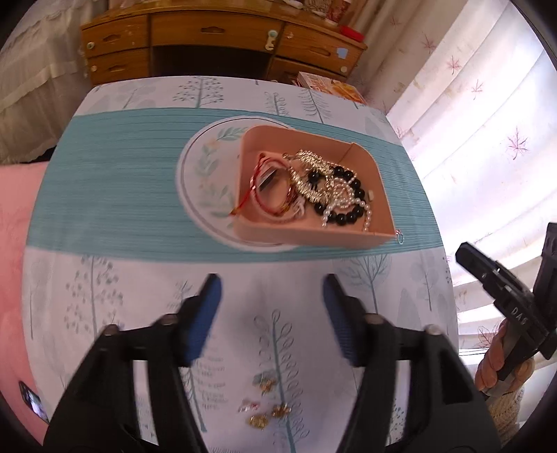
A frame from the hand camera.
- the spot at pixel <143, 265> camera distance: 17.4 centimeters
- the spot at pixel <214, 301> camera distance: 10.6 centimeters
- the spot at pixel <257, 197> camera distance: 21.1 centimeters
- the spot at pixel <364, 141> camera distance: 34.2 centimeters
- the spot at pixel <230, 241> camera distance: 20.8 centimeters
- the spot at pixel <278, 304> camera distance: 19.4 centimeters
